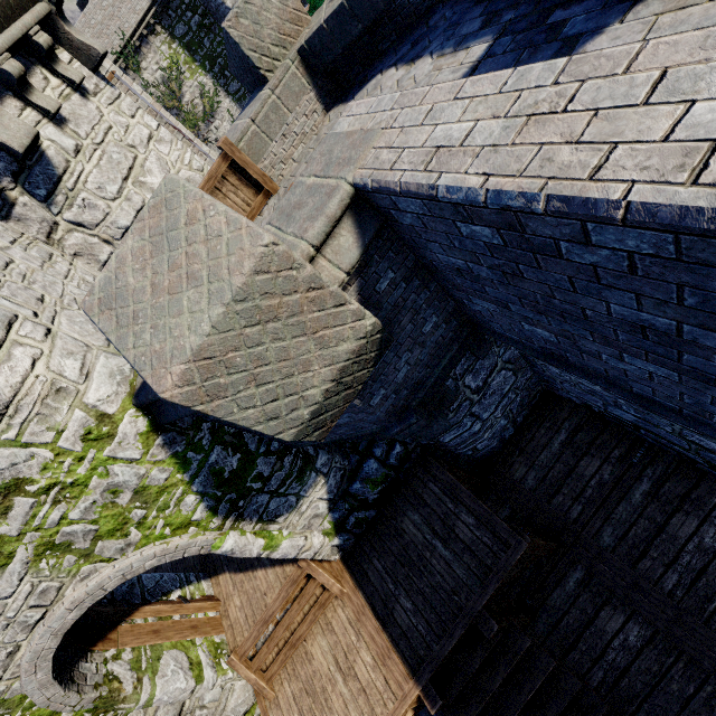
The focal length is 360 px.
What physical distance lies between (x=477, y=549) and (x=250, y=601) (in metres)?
5.09

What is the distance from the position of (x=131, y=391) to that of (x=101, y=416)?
40cm

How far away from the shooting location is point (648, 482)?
21.0 ft

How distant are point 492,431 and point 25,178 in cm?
990

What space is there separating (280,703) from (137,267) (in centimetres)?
839

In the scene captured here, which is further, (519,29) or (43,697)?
(43,697)

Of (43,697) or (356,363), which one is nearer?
(356,363)

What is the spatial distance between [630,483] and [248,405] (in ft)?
23.6

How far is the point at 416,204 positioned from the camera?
104 inches

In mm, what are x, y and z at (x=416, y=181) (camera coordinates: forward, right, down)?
(2465, 404, -1213)

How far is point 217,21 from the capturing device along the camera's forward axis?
2955 centimetres

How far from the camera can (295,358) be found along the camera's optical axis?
2.88 meters

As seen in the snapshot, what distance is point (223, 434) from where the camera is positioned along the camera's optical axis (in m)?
5.08

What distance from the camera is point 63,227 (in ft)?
22.0

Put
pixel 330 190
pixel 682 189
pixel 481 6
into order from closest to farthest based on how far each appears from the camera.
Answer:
pixel 682 189 < pixel 330 190 < pixel 481 6

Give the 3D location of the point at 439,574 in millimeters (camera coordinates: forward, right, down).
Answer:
(6043, 1369, 3654)

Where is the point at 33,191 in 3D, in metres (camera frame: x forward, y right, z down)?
(6.30, -5.72, -2.93)

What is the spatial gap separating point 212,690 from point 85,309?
7.94 meters

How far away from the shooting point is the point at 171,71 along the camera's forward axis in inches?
1142

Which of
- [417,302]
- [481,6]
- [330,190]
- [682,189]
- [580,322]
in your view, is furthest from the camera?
[481,6]

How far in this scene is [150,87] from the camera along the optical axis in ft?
95.2

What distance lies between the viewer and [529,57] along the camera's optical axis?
3871 millimetres

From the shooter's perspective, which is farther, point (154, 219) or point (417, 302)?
point (417, 302)
